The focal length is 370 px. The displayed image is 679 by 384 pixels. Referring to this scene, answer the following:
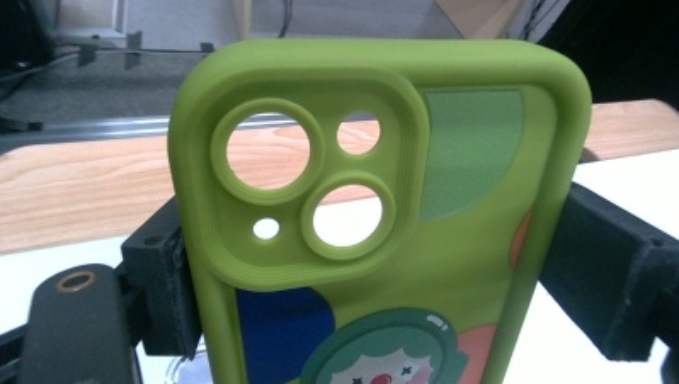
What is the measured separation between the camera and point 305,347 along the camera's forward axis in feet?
0.249

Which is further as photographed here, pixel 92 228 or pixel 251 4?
pixel 251 4

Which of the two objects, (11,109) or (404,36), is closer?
(11,109)

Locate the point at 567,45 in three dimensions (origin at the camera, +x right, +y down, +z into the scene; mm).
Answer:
(815, -527, 1306)

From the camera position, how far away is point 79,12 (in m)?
1.414

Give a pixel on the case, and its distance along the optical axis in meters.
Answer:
(421, 240), 0.070 meters

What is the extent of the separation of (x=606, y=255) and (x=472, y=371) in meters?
0.043

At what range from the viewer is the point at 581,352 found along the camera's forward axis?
0.849ft

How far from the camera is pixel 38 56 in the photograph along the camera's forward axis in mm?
1189

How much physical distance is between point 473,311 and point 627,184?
404 millimetres

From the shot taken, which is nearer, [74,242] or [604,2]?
[74,242]

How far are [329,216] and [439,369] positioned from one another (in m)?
0.193

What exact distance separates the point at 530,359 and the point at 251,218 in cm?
25.8

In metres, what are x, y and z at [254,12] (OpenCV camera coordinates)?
(-0.357, -0.755, 1.539)

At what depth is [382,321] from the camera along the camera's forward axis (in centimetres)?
7.7

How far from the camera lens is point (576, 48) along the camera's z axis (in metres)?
1.293

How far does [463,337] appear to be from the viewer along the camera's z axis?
8.5cm

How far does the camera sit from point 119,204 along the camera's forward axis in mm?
253
